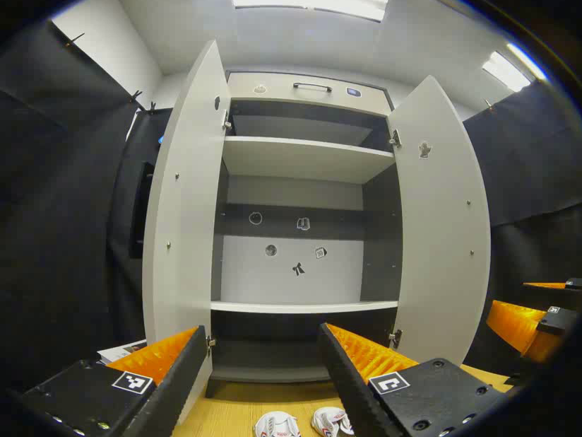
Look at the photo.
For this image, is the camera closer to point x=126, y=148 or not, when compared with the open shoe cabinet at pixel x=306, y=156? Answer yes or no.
No
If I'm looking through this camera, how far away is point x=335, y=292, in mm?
724 mm, roughly.
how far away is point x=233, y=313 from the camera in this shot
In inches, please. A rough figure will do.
Its depth is about 25 in.
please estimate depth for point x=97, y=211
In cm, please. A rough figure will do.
65 cm from the camera.
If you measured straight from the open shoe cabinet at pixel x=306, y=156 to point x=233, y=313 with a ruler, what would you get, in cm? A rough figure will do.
My estimate is 57 cm.
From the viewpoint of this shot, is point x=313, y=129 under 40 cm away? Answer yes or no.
No
